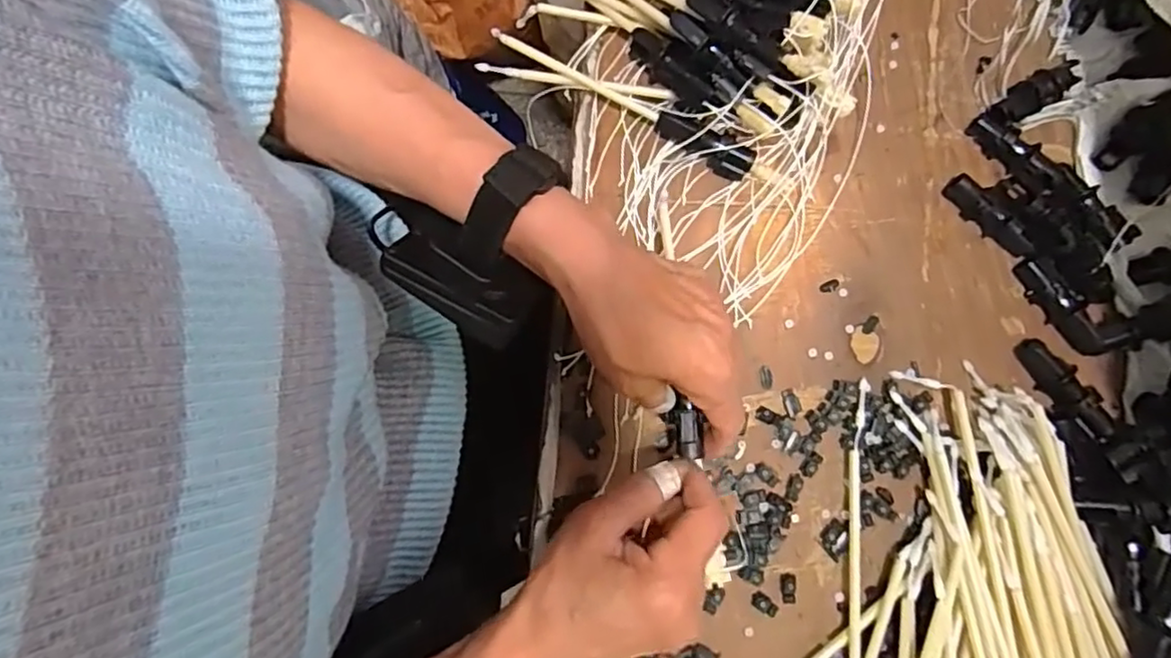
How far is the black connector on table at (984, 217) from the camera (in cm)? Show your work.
Endpoints: (953, 177), (1027, 259)
Physical size ≈ 7.2 cm
Size in pixels = √((1027 - 953)² + (259 - 177)²) = 110 px
Focal length ≈ 650 px
Distance from the camera = focal length · physical size / size in pixels = 650 · 7.2 / 110 = 42.5 cm
